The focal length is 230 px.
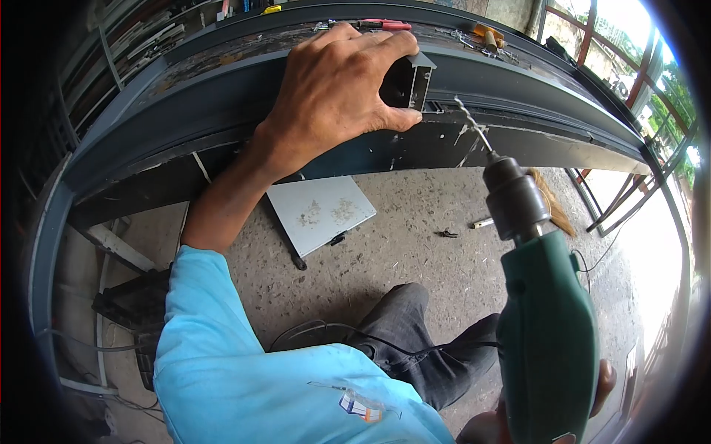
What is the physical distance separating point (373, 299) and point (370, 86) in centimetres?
81.0

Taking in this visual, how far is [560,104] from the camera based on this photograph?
0.228 m

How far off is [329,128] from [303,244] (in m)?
0.815

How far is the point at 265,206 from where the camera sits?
3.350ft

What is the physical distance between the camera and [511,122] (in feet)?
0.678

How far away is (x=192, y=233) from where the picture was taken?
0.207m

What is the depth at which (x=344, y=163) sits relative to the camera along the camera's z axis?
0.789 ft

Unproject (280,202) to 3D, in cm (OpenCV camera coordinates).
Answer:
(-37.1, -7.4, 97.3)

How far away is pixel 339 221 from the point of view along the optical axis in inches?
37.88

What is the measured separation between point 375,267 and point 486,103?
0.781m

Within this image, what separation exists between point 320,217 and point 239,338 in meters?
0.789

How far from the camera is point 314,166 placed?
0.788ft

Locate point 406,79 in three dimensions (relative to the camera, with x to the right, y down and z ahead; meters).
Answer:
(0.041, -0.131, 0.183)

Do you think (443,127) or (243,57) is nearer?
(443,127)

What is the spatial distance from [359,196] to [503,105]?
0.834 meters

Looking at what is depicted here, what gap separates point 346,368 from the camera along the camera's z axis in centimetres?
36.7

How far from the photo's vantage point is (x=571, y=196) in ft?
3.801

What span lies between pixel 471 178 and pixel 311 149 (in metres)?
1.201

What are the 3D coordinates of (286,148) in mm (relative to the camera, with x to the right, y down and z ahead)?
(-52, -48, 144)
